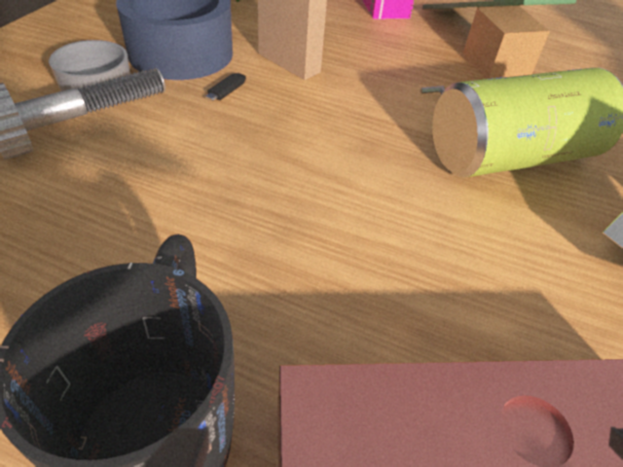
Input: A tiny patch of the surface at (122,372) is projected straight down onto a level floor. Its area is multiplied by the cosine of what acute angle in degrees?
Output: 85 deg
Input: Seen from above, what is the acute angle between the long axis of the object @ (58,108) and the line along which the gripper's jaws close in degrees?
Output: 35 deg
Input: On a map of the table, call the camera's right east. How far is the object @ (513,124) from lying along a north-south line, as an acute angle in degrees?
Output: 69 deg
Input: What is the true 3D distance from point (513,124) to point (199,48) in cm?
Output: 26.0 centimeters
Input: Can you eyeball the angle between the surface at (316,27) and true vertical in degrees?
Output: 0 deg
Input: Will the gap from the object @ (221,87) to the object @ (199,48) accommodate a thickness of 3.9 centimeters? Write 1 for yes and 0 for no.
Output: 0
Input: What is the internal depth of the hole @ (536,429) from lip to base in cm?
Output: 0.4 centimeters
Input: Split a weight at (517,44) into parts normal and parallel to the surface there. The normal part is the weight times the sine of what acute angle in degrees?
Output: 0 deg
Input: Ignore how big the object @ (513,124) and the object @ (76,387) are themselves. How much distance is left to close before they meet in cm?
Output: 19.7 centimeters
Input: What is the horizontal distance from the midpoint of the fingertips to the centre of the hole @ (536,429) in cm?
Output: 8.6 centimeters
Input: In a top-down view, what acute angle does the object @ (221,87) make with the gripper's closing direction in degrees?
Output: 59 deg
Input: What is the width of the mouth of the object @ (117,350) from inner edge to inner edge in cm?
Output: 7.1 centimeters
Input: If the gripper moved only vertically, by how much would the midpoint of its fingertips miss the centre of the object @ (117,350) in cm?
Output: 9.4 centimeters
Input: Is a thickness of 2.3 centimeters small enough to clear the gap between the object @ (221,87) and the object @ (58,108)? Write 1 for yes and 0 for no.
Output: 1
